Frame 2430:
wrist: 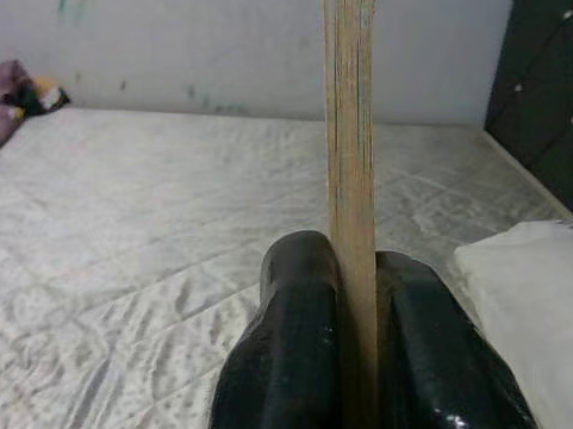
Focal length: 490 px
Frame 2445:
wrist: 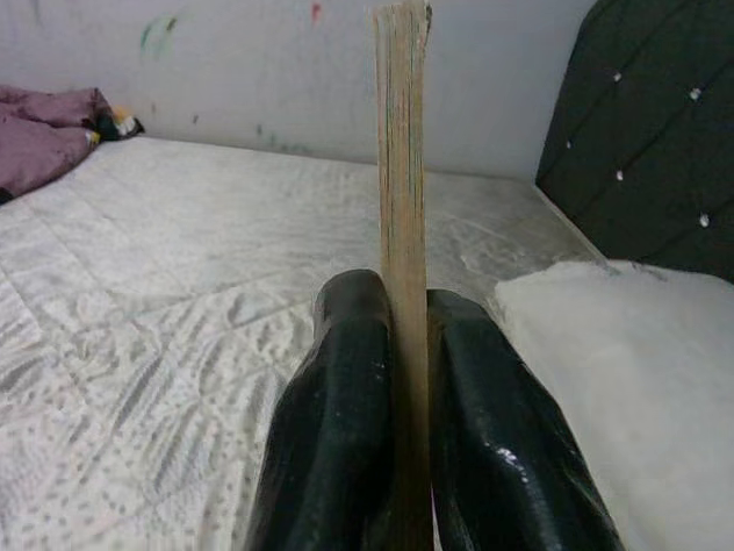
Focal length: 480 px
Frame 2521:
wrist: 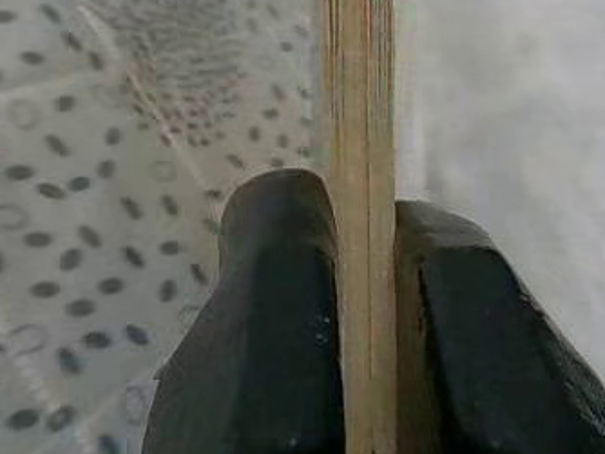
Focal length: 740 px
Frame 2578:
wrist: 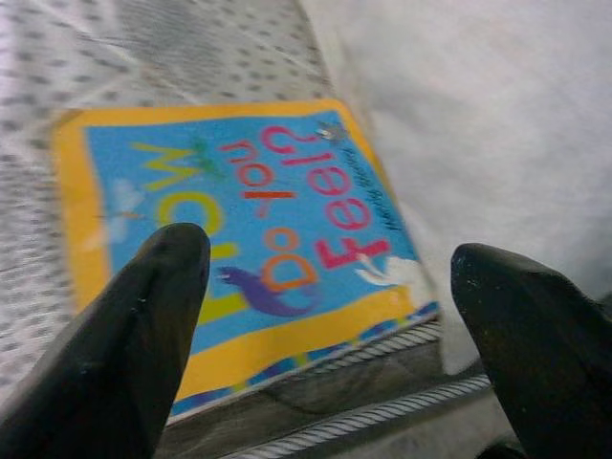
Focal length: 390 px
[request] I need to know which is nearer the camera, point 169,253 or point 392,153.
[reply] point 169,253
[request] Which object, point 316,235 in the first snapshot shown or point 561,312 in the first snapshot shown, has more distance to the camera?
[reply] point 561,312 in the first snapshot shown
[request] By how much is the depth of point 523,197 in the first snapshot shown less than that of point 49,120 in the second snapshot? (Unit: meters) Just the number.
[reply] 0.212
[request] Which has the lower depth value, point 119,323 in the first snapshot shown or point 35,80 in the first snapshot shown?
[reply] point 119,323 in the first snapshot shown
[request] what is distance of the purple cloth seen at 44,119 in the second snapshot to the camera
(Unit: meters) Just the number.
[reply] 1.224
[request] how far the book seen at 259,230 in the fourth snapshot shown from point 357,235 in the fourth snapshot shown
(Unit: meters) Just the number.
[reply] 0.055
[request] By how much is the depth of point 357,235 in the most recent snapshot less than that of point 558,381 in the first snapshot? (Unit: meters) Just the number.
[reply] 0.261
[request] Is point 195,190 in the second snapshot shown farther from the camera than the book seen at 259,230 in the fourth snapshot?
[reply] Yes.
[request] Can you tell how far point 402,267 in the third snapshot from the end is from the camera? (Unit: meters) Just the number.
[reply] 0.089
